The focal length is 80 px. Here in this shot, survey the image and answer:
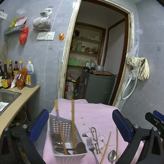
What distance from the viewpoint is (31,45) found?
1.949 feet

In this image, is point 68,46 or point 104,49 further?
point 104,49

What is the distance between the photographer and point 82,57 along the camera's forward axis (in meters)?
2.014

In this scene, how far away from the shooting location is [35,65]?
0.659m

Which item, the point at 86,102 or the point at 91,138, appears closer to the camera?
the point at 91,138

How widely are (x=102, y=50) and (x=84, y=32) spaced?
2.248ft

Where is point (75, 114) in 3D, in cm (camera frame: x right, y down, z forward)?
(-3.7, 18.3, 40.8)

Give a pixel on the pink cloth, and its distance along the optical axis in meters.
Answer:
(94, 111), 0.474 meters

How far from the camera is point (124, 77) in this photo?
33.00 inches

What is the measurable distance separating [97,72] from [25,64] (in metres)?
0.993

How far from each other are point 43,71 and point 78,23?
1715 mm

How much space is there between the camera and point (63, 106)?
450 millimetres

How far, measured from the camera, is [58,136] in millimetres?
195

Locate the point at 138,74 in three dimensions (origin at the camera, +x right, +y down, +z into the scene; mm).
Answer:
(589, -86, 660)

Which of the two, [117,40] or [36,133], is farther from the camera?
[117,40]

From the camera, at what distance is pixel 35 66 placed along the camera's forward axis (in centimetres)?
66.3

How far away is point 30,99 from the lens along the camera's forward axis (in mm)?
742

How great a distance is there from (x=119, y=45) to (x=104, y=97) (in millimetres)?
994
